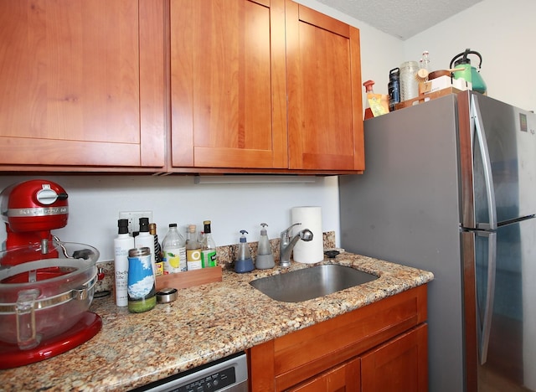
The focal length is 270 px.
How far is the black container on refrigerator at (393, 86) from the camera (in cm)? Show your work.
Edges: (393, 68), (394, 109)
Physical size ≈ 24.1 cm
Size in the image = √((394 − 393)² + (109 − 68)²) = 41 px
Depth = focal length × physical size / size in the image = 270 × 24.1 / 41 = 158.7 cm
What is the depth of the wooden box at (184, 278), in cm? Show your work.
Edges: (155, 284), (222, 273)
Physical size ≈ 28.4 cm
Size in the image = √((222 − 155)² + (284 − 273)²) = 68 px
Depth = focal length × physical size / size in the image = 270 × 28.4 / 68 = 112.8 cm
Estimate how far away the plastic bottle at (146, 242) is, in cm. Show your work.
Edges: (148, 218), (152, 270)
Physical size ≈ 19.5 cm
Size in the image = √((152 − 148)² + (270 − 218)²) = 52 px
Depth = focal length × physical size / size in the image = 270 × 19.5 / 52 = 101.2 cm
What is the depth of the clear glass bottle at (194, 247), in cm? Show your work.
Edges: (192, 224), (194, 270)
Physical size ≈ 20.1 cm
Size in the image = √((194 − 192)² + (270 − 224)²) = 46 px
Depth = focal length × physical size / size in the image = 270 × 20.1 / 46 = 118.0 cm
